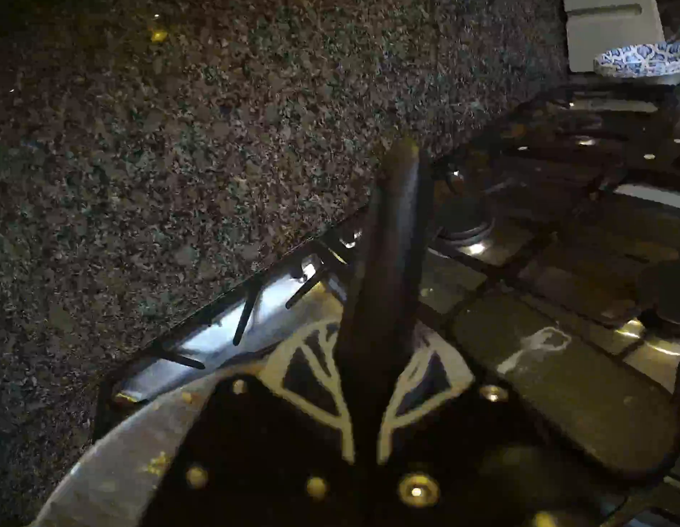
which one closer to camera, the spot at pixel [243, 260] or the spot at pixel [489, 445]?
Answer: spot at pixel [489, 445]
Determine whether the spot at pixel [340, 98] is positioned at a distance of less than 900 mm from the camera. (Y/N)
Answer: Y
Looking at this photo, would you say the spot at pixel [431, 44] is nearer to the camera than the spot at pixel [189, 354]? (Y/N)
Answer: N
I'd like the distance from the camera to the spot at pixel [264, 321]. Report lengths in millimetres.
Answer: 377
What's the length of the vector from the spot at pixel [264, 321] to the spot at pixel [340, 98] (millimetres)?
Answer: 321
